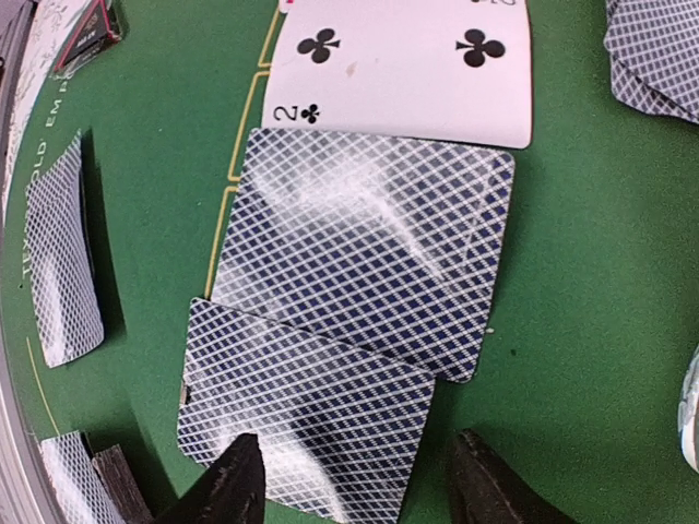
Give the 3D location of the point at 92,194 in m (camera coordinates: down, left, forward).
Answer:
(-0.031, 0.124, 0.147)

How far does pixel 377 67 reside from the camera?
0.353ft

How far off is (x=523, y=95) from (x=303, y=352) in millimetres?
99

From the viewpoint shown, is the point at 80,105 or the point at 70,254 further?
the point at 80,105

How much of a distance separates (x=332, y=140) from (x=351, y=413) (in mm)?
79

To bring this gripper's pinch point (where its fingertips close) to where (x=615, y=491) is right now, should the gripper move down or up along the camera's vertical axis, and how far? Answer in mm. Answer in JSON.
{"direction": "down", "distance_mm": 18}

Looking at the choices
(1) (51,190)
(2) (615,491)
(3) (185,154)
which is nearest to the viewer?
(2) (615,491)

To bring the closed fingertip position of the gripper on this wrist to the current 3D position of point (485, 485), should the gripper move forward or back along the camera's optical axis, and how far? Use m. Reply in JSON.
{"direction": "back", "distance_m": 0.026}

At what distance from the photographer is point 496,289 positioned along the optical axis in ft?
0.310

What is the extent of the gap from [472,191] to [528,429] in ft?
0.221

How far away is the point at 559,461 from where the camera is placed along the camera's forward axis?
0.084 m

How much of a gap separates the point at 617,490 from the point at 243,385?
12.3cm

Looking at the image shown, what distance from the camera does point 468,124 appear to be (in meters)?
0.099

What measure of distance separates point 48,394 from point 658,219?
0.280 m

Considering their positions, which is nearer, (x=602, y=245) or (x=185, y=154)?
(x=602, y=245)

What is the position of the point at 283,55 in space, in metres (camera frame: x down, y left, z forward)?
(-0.073, 0.024, 0.119)

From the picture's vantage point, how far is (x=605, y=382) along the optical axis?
0.083 m

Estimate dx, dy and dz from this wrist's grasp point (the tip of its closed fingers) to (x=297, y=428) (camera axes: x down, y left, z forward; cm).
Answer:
(-0.2, 1.7, 1.0)

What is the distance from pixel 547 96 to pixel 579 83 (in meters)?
0.013

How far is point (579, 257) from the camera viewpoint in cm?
8.8

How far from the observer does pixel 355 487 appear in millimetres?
97

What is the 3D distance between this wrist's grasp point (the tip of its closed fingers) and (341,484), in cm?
1.7

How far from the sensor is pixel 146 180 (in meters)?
0.135

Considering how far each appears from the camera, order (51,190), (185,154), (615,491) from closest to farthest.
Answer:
1. (615,491)
2. (185,154)
3. (51,190)

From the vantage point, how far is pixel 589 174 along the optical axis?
89mm

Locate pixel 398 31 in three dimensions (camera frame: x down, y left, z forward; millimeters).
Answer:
(-75, -15, 106)

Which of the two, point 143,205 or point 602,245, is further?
point 143,205
